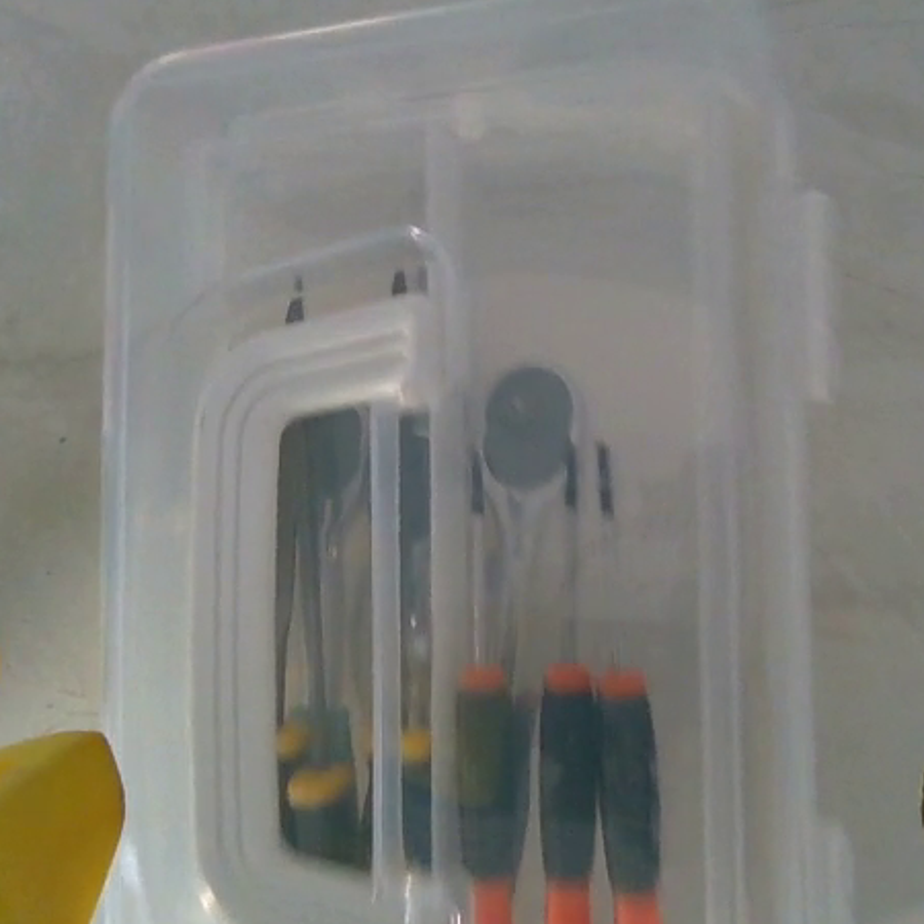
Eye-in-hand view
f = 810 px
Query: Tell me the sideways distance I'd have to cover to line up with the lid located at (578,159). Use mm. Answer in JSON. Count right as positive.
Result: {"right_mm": 22}
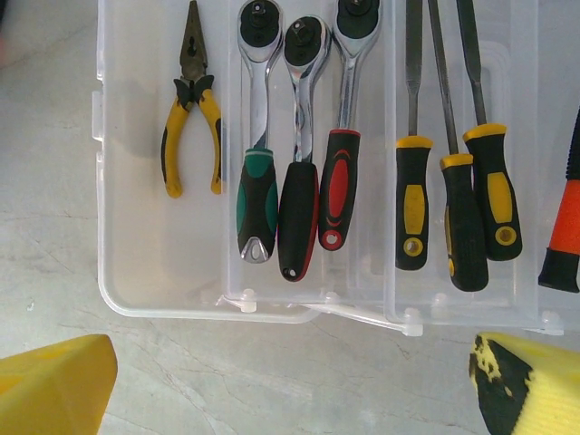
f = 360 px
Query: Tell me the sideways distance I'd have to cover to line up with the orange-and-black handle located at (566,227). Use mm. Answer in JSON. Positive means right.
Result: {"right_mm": 121}
